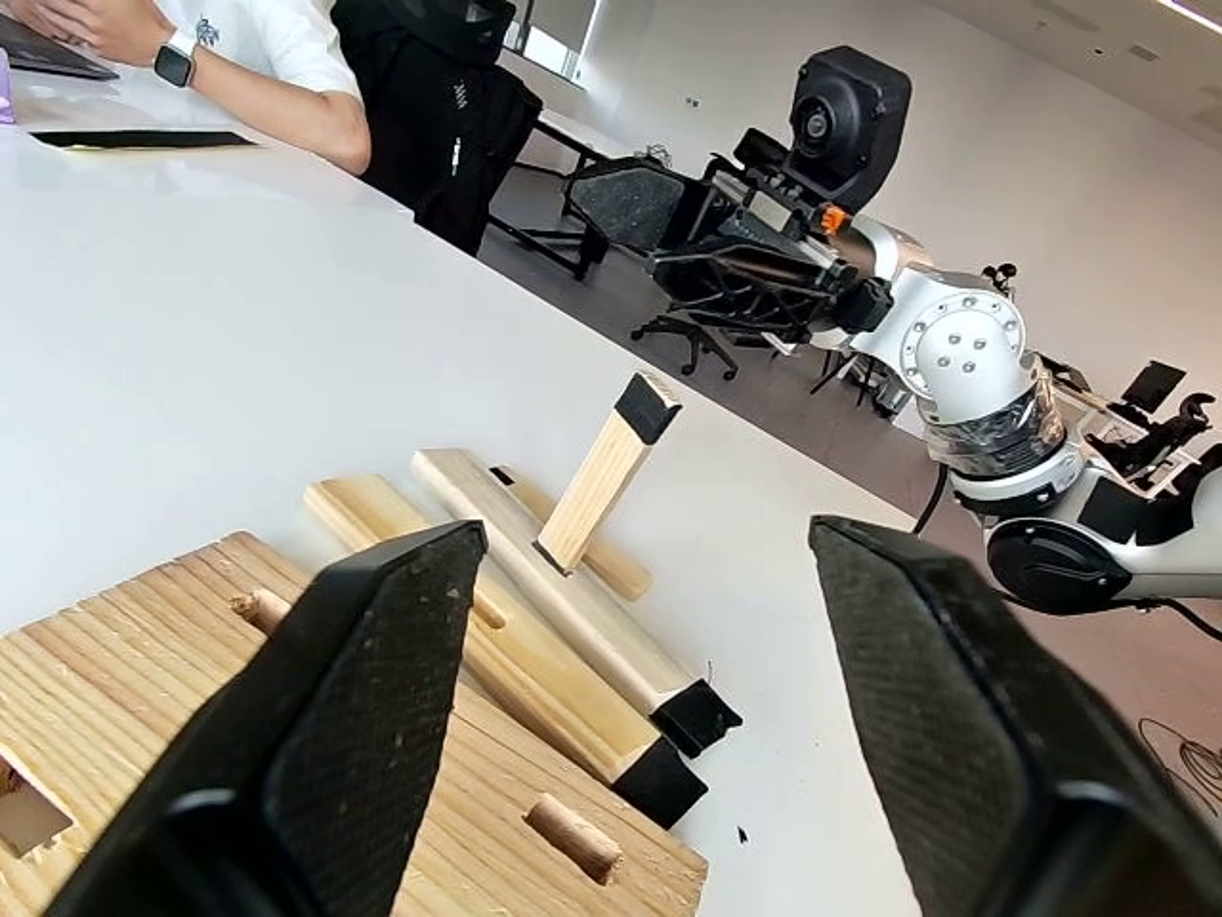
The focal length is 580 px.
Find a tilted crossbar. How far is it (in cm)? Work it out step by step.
Location: (602, 480)
Opposite edges: (584, 460), (626, 488)
Span in the image = √((626 − 584)² + (488 − 460)²) = 50 px
Physical span ≈ 2.6 cm
Distance = focal length × physical span / span in the image = 580 × 2.6 / 50 = 30.2 cm
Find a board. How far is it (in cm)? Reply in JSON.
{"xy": [115, 698], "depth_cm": 18.1}
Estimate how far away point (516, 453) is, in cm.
43.3
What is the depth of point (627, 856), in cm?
21.4
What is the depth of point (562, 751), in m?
0.252
